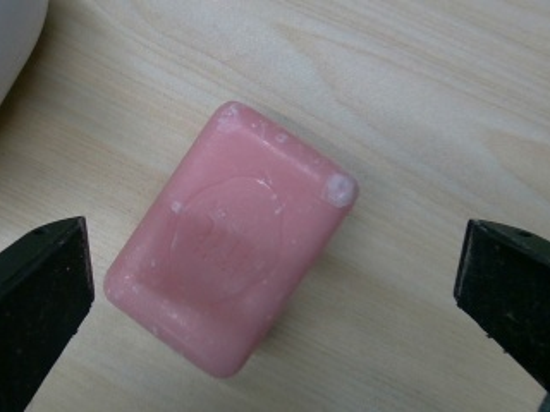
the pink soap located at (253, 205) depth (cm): 11.5
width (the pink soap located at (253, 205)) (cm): 5.2
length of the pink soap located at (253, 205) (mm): 76
